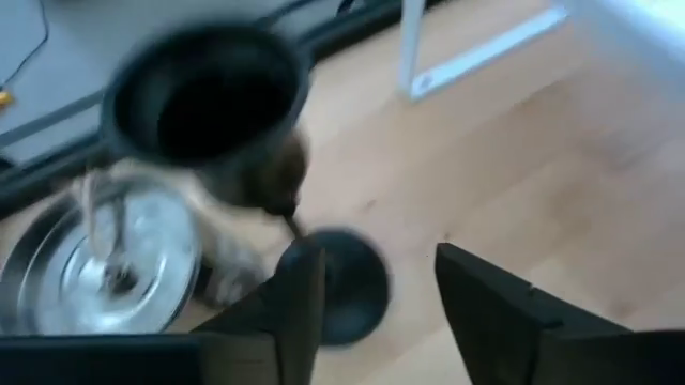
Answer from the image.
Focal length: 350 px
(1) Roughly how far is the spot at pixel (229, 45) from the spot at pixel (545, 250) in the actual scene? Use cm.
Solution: 20.1
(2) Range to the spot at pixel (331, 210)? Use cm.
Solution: 22.5
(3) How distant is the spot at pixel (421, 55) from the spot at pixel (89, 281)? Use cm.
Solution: 25.7
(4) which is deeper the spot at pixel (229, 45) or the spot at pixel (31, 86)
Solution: spot at pixel (31, 86)
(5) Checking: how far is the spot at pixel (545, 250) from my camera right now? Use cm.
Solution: 20.5
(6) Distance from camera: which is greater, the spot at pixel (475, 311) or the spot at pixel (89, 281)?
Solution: spot at pixel (89, 281)
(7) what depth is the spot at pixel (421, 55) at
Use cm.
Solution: 27.3
